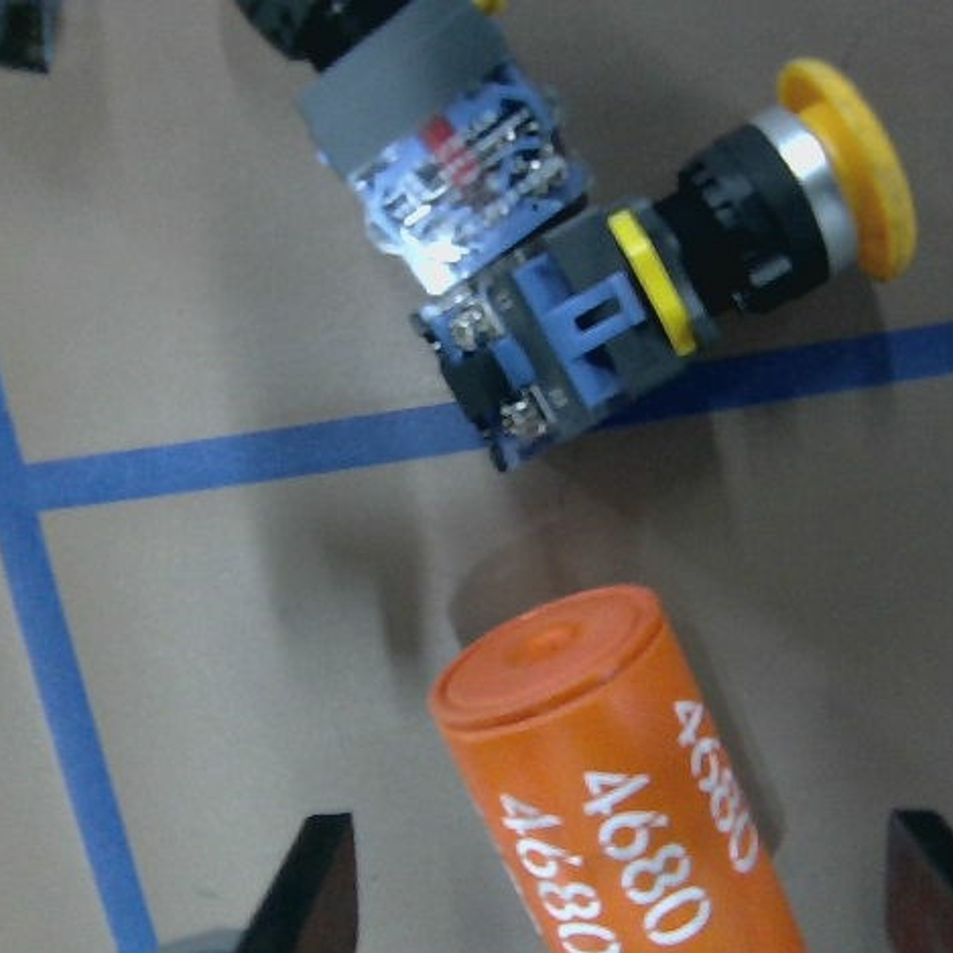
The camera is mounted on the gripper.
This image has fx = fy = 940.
1. Looking at the image, how far left or right of the fingertips is the orange cylinder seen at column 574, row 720 (cm)? Use a full sentence.
Taken left-right from the claw, the orange cylinder is located 0.9 cm to the left.
2. My hand camera: how far up or down to the orange cylinder from my aim (cm)? Use a full sentence.
The tool-frame vertical offset from the gripper line to the orange cylinder comes out to 2.3 cm up.
